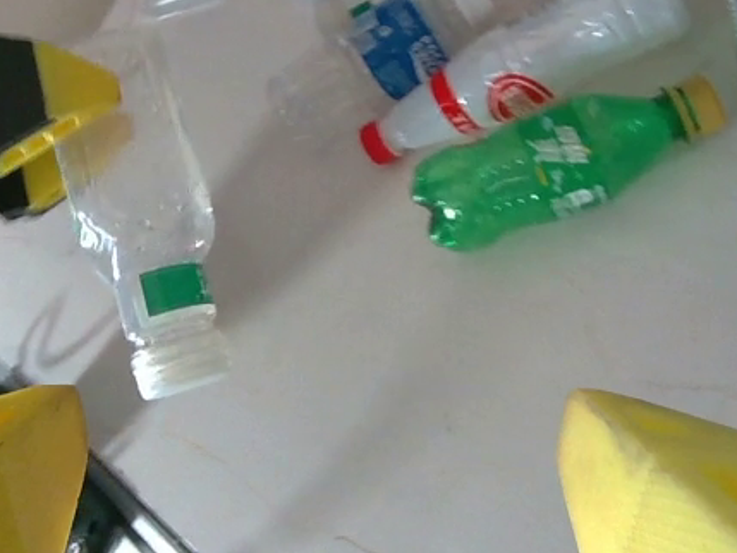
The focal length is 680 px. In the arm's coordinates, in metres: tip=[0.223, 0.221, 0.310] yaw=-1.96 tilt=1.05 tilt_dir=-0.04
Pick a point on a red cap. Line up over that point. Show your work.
Red cap: pixel (377, 143)
Where the gripper would land: (635, 498)
Offset right in the picture ≈ -0.116 m
Offset up in the picture ≈ 0.216 m
Picture right, in the arm's axes = (cos(yaw), sin(yaw)) = (cos(-1.96), sin(-1.96)) = (-0.379, -0.925)
Picture up, in the arm's axes = (-sin(yaw), cos(yaw)) = (0.925, -0.379)
Move = offset right · picture right + offset up · picture up = -0.116 · (-0.379, -0.925) + 0.216 · (0.925, -0.379) = (0.244, 0.025) m
New position = tip + move = (0.223, 0.221) + (0.244, 0.025) = (0.467, 0.246) m
Distance to move = √(0.244² + 0.025²) = 0.245 m
Lined up before the move (within 0.02 m)? 0.245 ≥ 0.02, so no
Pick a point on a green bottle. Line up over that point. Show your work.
Green bottle: pixel (557, 170)
Where the gripper would land: (635, 498)
Offset right in the picture ≈ -0.001 m
Offset up in the picture ≈ 0.151 m
Picture right, in the arm's axes = (cos(yaw), sin(yaw)) = (cos(-1.96), sin(-1.96)) = (-0.379, -0.925)
Picture up, in the arm's axes = (-sin(yaw), cos(yaw)) = (0.925, -0.379)
Move = offset right · picture right + offset up · picture up = -0.001 · (-0.379, -0.925) + 0.151 · (0.925, -0.379) = (0.140, -0.056) m
New position = tip + move = (0.223, 0.221) + (0.140, -0.056) = (0.363, 0.165) m
Distance to move = √(0.140² + (-0.056)²) = 0.151 m
Lined up before the move (within 0.02 m)? 0.151 ≥ 0.02, so no
